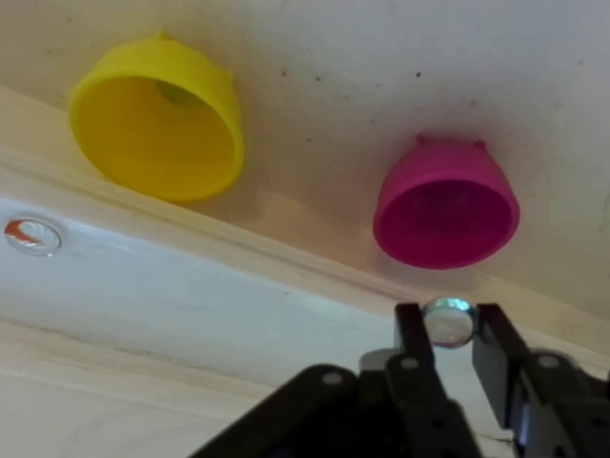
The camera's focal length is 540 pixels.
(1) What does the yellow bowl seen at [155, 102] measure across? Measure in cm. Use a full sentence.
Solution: For the yellow bowl seen at [155, 102], the width is 5.8 centimetres.
